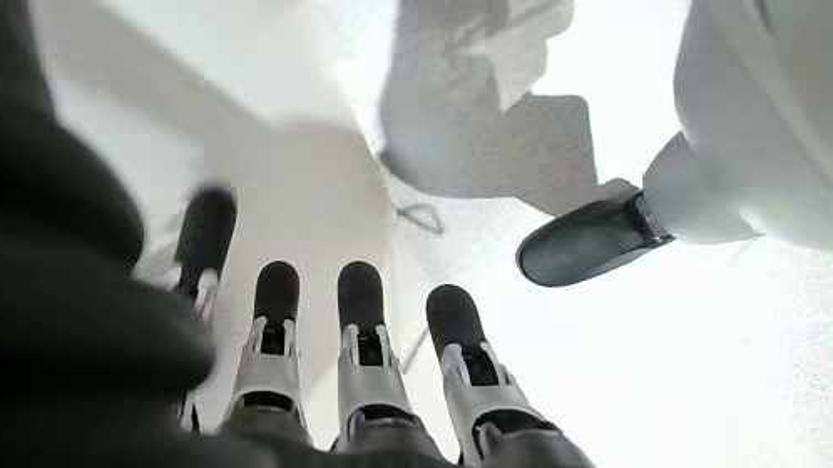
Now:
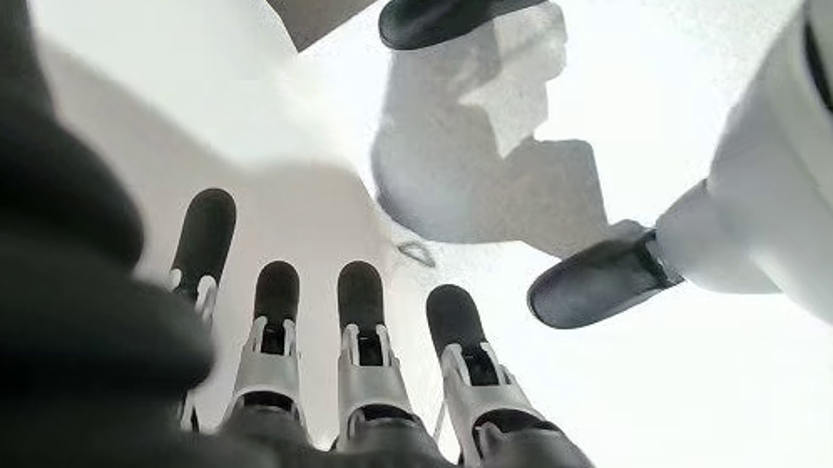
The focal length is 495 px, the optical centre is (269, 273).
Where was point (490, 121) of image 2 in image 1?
[495, 74]
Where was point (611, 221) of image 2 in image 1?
[601, 180]
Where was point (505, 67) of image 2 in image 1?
[514, 18]
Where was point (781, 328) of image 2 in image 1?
[764, 296]
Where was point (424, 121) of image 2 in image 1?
[428, 71]
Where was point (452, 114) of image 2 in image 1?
[457, 65]
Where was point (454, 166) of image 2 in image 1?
[455, 119]
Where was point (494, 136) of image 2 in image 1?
[497, 90]
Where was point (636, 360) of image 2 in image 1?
[617, 320]
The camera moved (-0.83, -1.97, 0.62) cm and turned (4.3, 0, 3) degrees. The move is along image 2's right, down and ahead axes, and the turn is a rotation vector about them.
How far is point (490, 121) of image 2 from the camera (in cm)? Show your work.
Match in image 1: (495, 74)
Lens distortion: small
Without the rotation = (495, 74) rotated by (-4.3, 0, -3) degrees = (479, 105)
Disparity in y = 105 - 121 = -16 px
Pixels from centre = 105 - 273 = -168 px
Depth = (focal length * move down - pixels from centre * move ahead) / disparity = (495 * (-1.97) - (-168) * 0.62) / (-16) = (-975.15 - (-104.16)) / (-16) = -870.99 / (-16) = 54.4 cm
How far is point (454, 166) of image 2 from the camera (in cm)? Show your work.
Match in image 1: (455, 119)
Lens distortion: small
Without the rotation = (455, 119) rotated by (-4.3, 0, -3) degrees = (444, 150)
Disparity in y = 150 - 166 = -16 px
Pixels from centre = 150 - 273 = -123 px
Depth = (focal length * move down - pixels from centre * move ahead) / disparity = (495 * (-1.97) - (-123) * 0.62) / (-16) = (-975.15 - (-76.26)) / (-16) = -898.89 / (-16) = 56.2 cm
